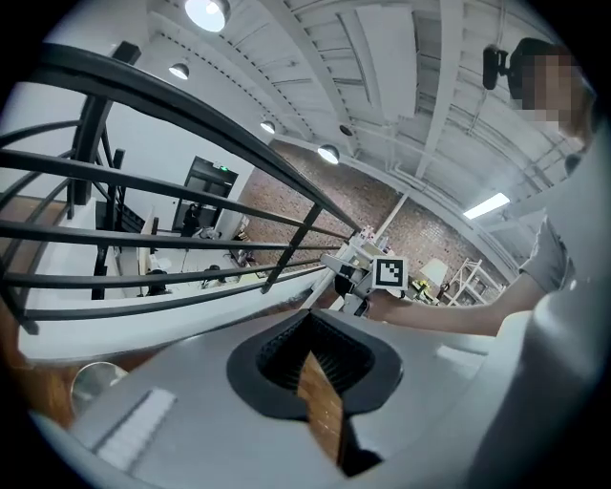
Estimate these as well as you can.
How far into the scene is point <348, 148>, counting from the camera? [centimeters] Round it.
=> 340
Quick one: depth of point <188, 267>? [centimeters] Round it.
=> 380
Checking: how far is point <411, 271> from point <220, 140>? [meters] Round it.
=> 3.99
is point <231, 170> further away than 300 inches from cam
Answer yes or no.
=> No.
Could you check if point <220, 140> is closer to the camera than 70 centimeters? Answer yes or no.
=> Yes.
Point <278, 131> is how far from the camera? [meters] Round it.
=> 5.07
